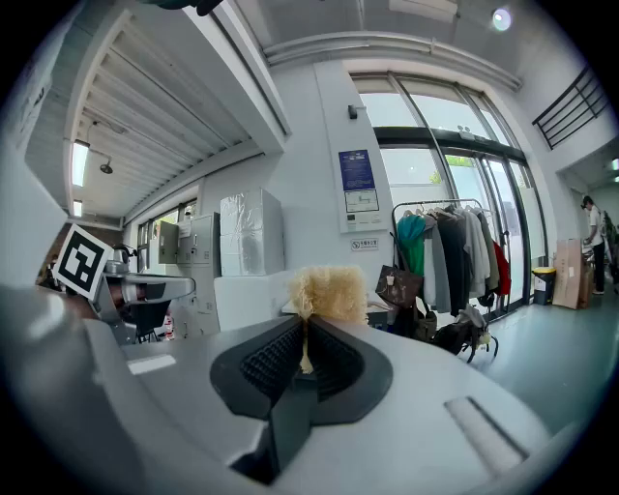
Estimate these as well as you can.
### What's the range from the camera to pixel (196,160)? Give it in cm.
~176 cm.

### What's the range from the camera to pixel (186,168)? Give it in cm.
~185 cm.

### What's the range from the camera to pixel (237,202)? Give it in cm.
~110 cm.

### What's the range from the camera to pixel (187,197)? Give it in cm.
~212 cm.

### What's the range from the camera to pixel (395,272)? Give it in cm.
~109 cm.

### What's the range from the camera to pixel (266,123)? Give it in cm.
~110 cm.

